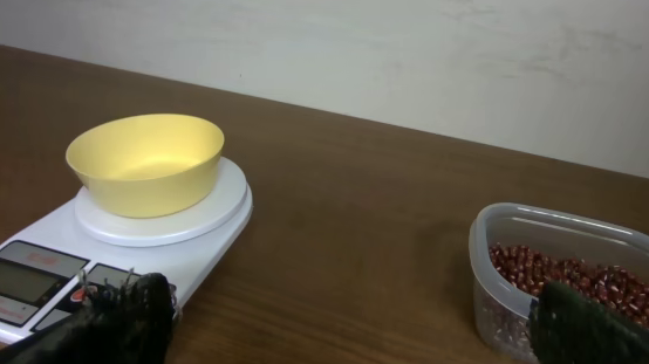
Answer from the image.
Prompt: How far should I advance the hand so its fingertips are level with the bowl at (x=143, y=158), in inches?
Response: 10.3in.

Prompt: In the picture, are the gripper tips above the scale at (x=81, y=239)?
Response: Nope.

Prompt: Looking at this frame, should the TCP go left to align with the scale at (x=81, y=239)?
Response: Yep.

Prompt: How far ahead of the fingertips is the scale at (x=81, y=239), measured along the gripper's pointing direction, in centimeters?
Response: 17.2cm.

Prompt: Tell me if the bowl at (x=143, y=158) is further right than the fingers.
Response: Nope.

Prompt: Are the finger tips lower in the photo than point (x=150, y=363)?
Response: Nope.

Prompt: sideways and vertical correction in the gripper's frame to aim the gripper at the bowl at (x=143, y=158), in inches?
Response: 8.3in left / 3.3in down.

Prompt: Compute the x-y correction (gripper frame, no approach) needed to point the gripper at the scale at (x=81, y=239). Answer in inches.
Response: 8.7in left / 4.4in down.

